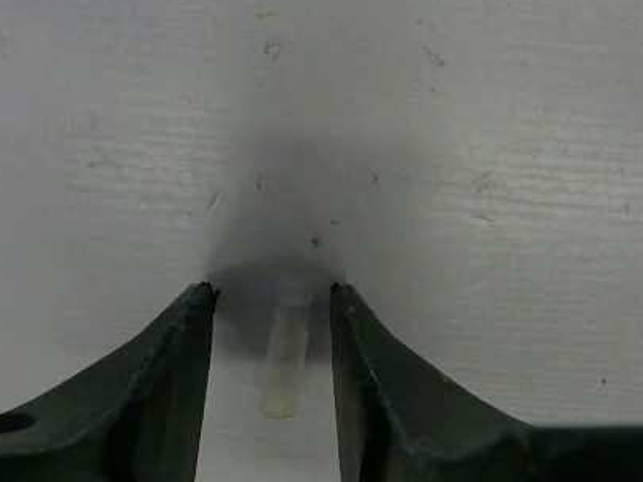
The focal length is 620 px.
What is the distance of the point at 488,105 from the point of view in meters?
0.13

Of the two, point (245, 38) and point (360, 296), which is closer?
point (245, 38)

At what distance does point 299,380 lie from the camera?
0.532 ft

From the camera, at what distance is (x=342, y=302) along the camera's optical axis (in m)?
0.13

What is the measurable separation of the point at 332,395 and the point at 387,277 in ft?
0.12

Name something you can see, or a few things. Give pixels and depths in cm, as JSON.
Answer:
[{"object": "whitish pen cap", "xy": [285, 359], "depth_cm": 16.0}]

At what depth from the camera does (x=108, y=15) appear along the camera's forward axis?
127 millimetres

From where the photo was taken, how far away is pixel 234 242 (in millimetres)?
147

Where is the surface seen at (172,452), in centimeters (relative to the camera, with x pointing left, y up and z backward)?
(2.3, -3.3, -9.8)

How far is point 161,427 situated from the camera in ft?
0.29

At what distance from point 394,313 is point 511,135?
0.167ft

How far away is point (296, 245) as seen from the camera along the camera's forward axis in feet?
0.48

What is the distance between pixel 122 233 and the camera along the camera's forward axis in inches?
5.81

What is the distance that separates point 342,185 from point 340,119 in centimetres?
1.5

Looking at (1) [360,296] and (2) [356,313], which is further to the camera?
(1) [360,296]

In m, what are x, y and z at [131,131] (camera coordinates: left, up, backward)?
(0.043, 0.025, -0.137)

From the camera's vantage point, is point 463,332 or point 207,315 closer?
point 207,315

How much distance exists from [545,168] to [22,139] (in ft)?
0.39
